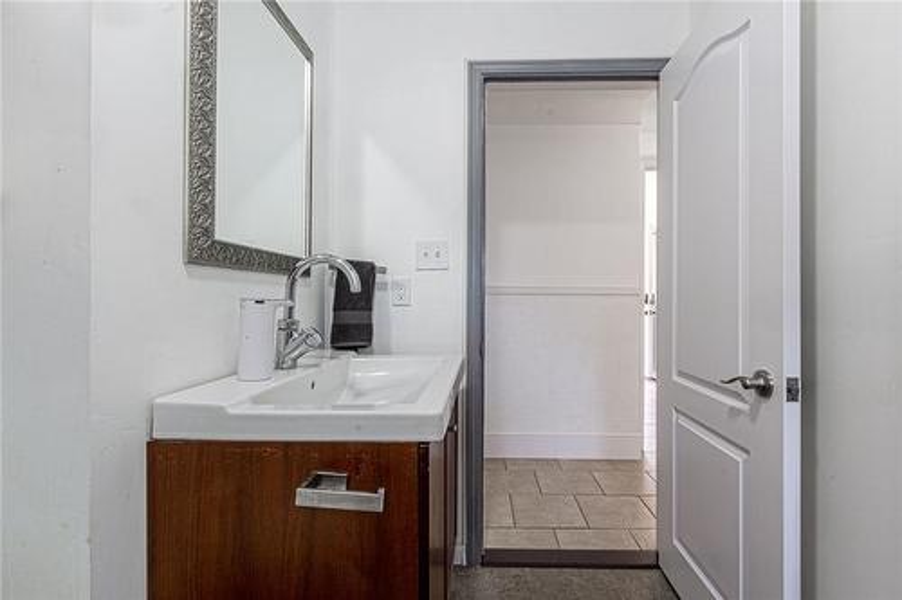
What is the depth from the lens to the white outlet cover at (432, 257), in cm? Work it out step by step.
Edge pixels: (416, 255), (449, 255)
Physical span parallel to the image plane ≈ 12.7 cm
Apparent span = 449 − 416 = 33 px
Focal length ≈ 500 px
Depth = focal length × physical span / apparent span = 500 × 12.7 / 33 = 192.4 cm
